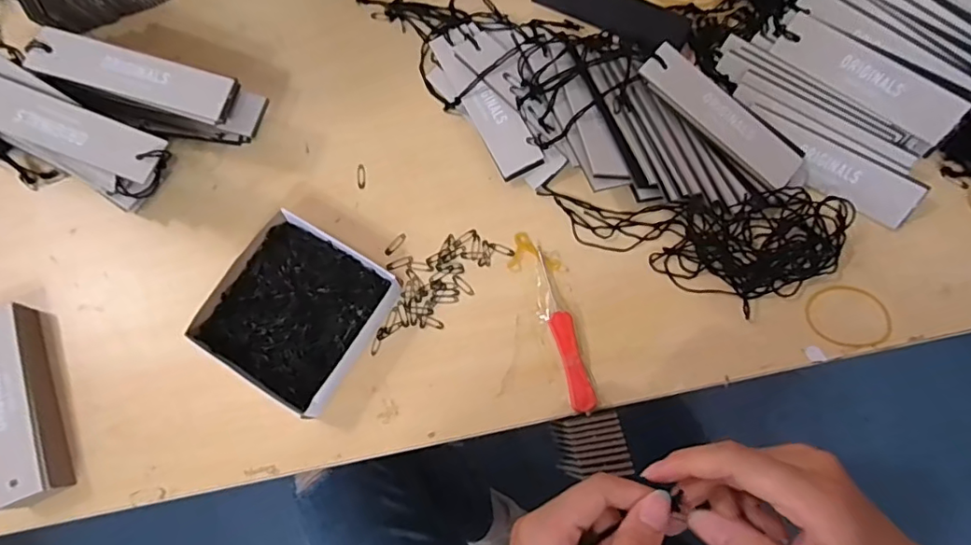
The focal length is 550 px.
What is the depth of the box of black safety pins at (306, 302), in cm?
36.6
